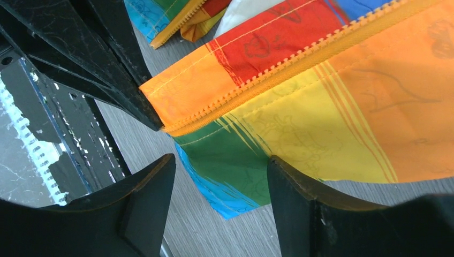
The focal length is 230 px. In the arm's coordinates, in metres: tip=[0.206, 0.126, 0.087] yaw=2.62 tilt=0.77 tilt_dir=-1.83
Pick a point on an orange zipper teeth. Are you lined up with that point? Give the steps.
Orange zipper teeth: pixel (374, 22)
Spot straight below the gripper: (219, 159)
Offset right in the picture ≈ 0.077 m
Offset up in the picture ≈ 0.072 m
Picture right, in the arm's axes = (cos(yaw), sin(yaw)) = (cos(2.62), sin(2.62)) = (-0.867, 0.498)
Picture up, in the arm's axes = (-sin(yaw), cos(yaw)) = (-0.498, -0.867)
Move = offset right * picture right + offset up * picture up = 0.077 * (-0.867, 0.498) + 0.072 * (-0.498, -0.867) = (-0.103, -0.024) m
Goal = tip + move = (0.206, 0.126) + (-0.103, -0.024) = (0.103, 0.102) m
Length of the move = sqrt((-0.103)^2 + (-0.024)^2) = 0.106 m
Lined up (within 0.02 m)? 0.106 >= 0.02, so no
